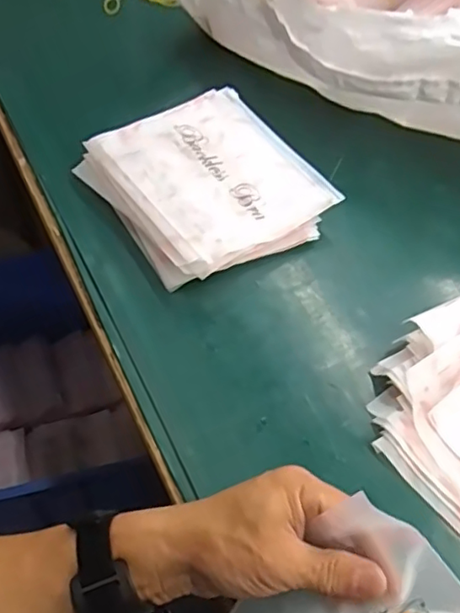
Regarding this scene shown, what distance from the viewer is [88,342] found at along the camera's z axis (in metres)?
1.310

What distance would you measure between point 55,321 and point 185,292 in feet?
2.784

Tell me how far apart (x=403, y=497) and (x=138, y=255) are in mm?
304

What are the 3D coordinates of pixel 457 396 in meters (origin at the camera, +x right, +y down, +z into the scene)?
(0.176, 0.071, 0.470)

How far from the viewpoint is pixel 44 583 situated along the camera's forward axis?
334mm

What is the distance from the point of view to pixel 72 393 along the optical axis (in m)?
1.252

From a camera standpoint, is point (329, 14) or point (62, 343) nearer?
point (329, 14)

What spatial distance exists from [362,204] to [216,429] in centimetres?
38.4

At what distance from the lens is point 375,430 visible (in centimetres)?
46.9

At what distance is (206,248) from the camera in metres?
0.526

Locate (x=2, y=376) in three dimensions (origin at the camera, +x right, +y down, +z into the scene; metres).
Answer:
(-0.494, 0.154, 1.285)

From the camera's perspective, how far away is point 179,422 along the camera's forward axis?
1.507 ft

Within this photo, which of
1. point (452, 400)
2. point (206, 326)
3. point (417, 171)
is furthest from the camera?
point (417, 171)

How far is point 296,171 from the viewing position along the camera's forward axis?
0.595 m

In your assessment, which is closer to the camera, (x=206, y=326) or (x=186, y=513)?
(x=186, y=513)

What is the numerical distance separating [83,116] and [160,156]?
11.57 inches

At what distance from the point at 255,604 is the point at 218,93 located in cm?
50.4

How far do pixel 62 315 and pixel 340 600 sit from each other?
1086 millimetres

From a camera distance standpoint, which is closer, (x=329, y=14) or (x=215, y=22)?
(x=329, y=14)

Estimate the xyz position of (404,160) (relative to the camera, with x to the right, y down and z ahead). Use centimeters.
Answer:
(19.0, -15.6, 69.1)

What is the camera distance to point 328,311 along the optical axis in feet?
1.767

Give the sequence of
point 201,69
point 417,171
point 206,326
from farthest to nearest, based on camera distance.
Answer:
1. point 201,69
2. point 417,171
3. point 206,326

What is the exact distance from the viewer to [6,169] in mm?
1486
